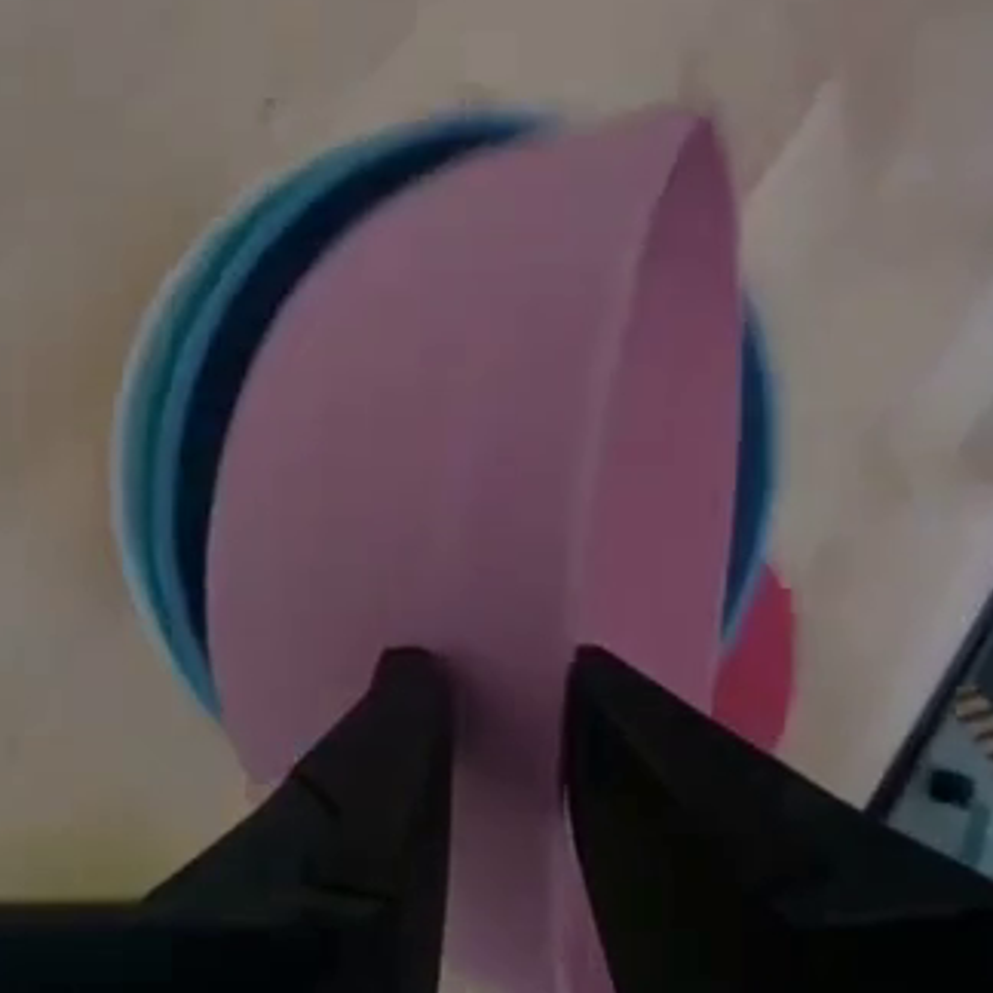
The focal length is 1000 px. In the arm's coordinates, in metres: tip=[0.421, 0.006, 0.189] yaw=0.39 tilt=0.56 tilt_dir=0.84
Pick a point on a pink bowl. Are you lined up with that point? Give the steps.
Pink bowl: pixel (482, 461)
Spot straight below the gripper: (515, 684)
Offset right in the picture ≈ 0.002 m
Offset up in the picture ≈ 0.024 m
Picture right, in the arm's axes = (cos(yaw), sin(yaw)) = (cos(0.39), sin(0.39)) = (0.925, 0.380)
Picture up, in the arm's axes = (-sin(yaw), cos(yaw)) = (-0.380, 0.925)
Move = offset right × picture right + offset up × picture up = 0.002 × (0.925, 0.380) + 0.024 × (-0.380, 0.925) = (-0.007, 0.023) m
New position = tip + move = (0.421, 0.006) + (-0.007, 0.023) = (0.414, 0.029) m
Length of the move = √((-0.007)² + 0.023²) = 0.024 m
Lined up (within 0.02 m)? 0.024 ≥ 0.02, so no
